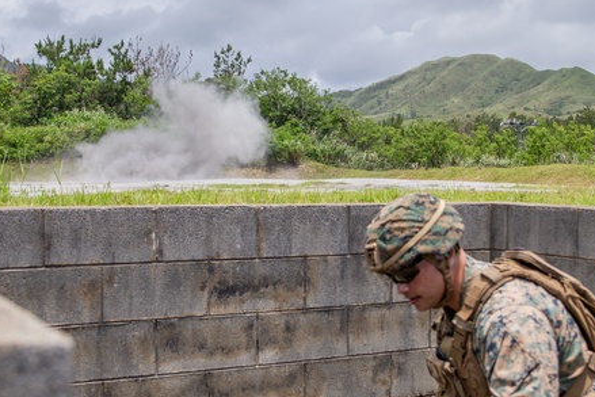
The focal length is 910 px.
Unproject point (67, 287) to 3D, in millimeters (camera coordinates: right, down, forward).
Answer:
(-1260, 491, 4959)

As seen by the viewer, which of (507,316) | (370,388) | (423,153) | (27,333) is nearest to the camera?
(27,333)

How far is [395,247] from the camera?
3.18 metres

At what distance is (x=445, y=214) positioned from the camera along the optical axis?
3274 millimetres

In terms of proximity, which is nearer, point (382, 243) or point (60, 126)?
point (382, 243)

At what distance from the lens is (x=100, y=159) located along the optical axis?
20.7m

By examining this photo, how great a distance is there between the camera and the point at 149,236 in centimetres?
515

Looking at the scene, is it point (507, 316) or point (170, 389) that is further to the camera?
point (170, 389)

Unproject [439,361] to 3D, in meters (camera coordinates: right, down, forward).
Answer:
(0.57, 0.65, 3.60)

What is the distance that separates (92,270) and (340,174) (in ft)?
58.9

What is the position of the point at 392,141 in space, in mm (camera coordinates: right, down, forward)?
(3758, -2242, 36073)

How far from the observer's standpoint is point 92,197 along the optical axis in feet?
20.0

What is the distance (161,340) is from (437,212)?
2443mm

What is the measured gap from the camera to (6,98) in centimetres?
2933

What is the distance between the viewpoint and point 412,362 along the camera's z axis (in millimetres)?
5993

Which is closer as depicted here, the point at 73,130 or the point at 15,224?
the point at 15,224

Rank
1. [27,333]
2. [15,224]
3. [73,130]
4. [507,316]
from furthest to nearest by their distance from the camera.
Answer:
[73,130], [15,224], [507,316], [27,333]

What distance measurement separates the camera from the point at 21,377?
4.24 feet

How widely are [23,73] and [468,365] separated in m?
38.4

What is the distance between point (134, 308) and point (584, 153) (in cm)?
2668

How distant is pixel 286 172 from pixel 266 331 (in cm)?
1765

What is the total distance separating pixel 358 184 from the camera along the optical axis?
48.4 ft

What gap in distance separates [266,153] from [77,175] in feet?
18.9
